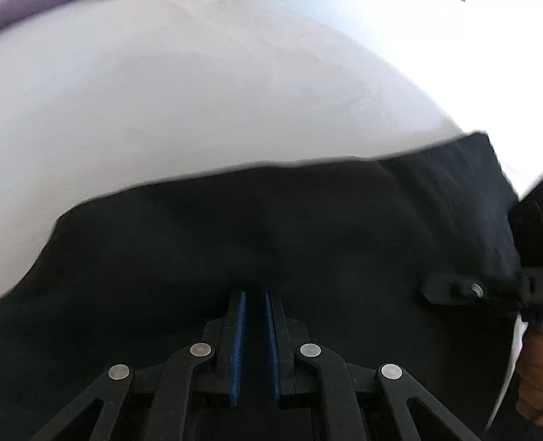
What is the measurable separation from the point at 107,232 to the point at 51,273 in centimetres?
3.8

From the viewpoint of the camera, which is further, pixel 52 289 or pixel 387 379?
pixel 52 289

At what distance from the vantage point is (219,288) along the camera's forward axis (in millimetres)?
120

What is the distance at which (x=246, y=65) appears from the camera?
274 mm

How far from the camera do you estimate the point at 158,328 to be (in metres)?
0.103

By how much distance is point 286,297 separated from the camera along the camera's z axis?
130 mm

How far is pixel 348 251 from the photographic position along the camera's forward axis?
0.153 metres

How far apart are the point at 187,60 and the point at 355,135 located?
201mm

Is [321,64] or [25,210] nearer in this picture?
[25,210]

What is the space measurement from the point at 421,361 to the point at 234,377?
112mm

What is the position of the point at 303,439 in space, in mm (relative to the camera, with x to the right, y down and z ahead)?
(16, 95, 88)

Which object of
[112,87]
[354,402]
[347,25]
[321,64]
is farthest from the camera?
[347,25]

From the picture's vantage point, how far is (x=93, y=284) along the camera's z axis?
0.330 ft

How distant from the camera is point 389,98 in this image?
1.053 ft

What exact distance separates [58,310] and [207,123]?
17.2 centimetres

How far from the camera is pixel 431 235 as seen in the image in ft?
0.562

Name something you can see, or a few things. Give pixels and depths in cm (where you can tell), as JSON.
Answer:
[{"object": "purple cushion", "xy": [30, 1]}, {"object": "black denim pants", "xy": [304, 246], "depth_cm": 14.8}]

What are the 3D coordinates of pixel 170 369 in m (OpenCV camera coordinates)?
(-0.028, 0.042, 0.064)
